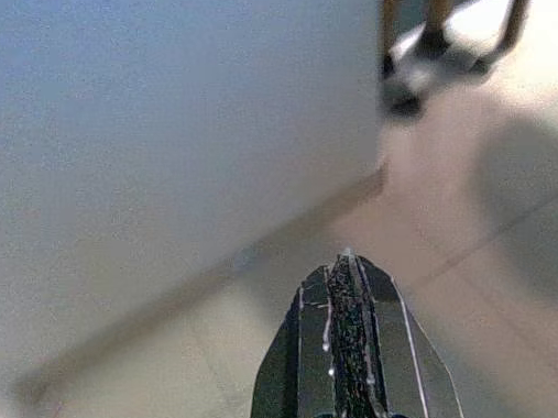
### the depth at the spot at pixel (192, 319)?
36.1in

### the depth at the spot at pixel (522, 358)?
31.2in

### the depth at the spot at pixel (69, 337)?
32.6in

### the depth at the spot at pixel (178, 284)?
34.5in

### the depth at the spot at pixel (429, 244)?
36.1in

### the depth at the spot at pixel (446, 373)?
2.9in

